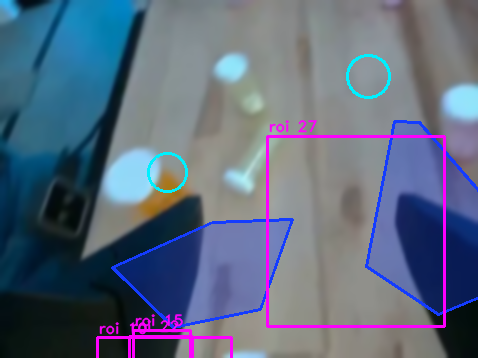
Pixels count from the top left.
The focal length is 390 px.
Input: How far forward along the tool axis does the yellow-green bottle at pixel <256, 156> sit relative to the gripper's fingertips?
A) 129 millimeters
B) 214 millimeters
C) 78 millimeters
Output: B
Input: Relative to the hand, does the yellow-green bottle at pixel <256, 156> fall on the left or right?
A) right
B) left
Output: B
